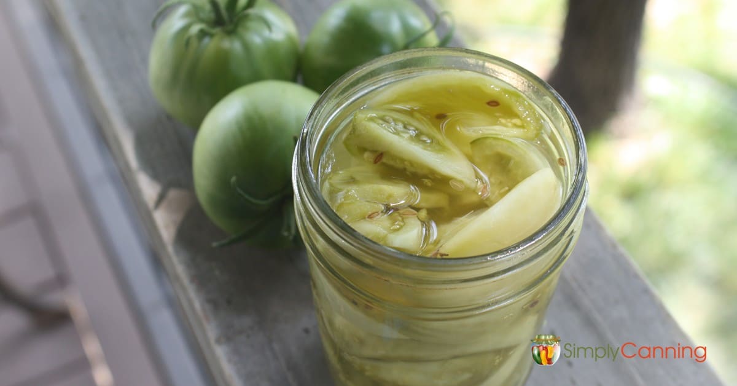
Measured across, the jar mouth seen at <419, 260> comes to 7.6cm.
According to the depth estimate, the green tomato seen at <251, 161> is 35.2cm from the camera.
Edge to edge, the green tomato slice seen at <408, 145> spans 1.5cm.
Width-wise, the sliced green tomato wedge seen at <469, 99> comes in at 2.1cm.
